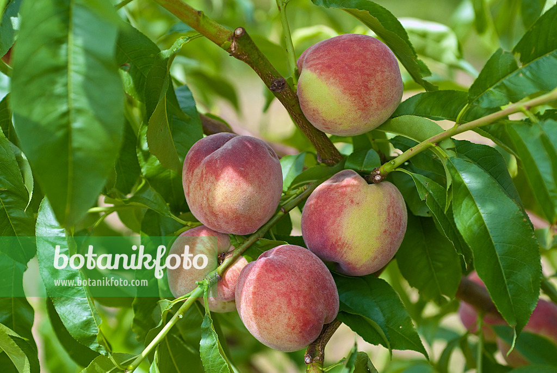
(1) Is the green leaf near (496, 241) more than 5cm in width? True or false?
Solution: false
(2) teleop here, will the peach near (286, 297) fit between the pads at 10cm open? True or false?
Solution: true
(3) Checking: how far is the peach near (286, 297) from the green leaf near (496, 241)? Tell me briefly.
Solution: Just about 13.6cm.
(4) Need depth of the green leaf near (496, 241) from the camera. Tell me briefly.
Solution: Approximately 44.9cm.
